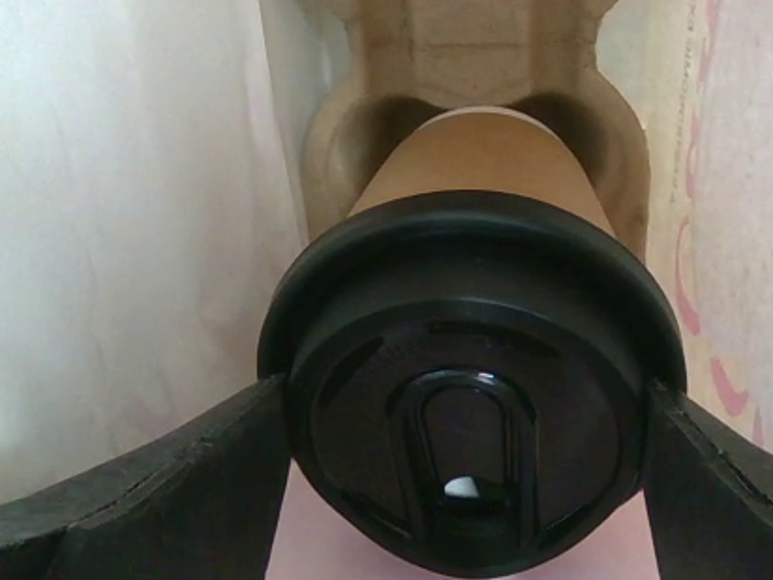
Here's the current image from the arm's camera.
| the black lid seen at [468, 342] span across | 7.6 cm |
